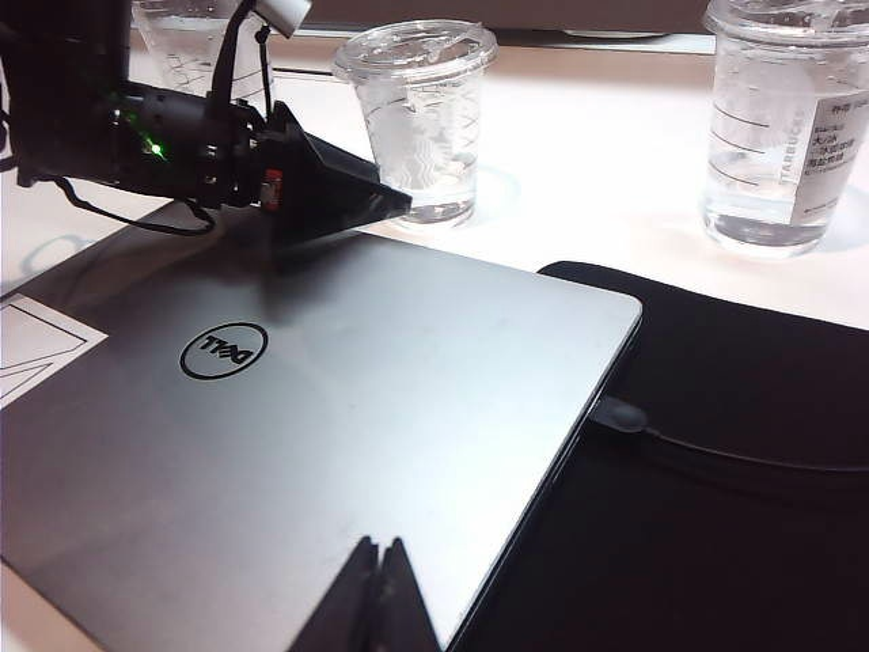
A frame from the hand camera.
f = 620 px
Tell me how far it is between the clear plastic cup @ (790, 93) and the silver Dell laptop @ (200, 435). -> 12 in
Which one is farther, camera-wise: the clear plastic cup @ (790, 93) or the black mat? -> the clear plastic cup
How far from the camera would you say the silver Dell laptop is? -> 10 in
